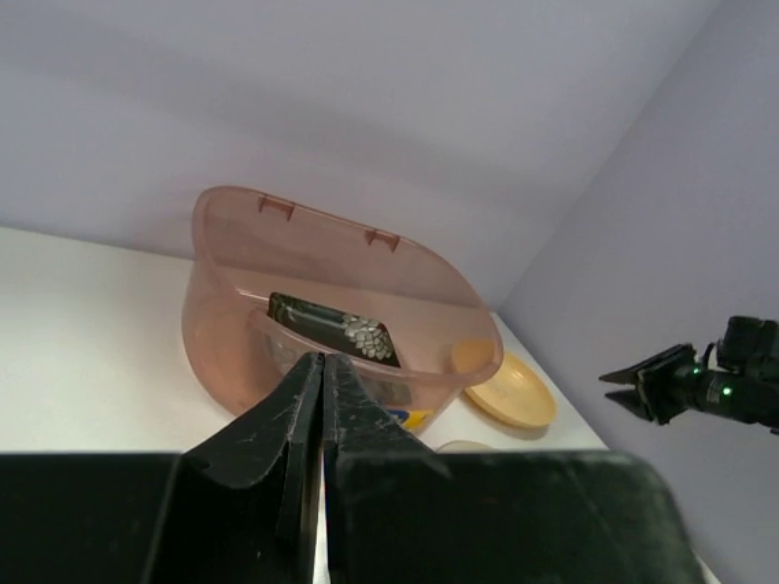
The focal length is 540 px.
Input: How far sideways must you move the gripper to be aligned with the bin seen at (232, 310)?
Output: It's 0.102 m to the left.
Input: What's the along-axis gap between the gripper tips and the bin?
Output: 0.243 m along the approach axis.
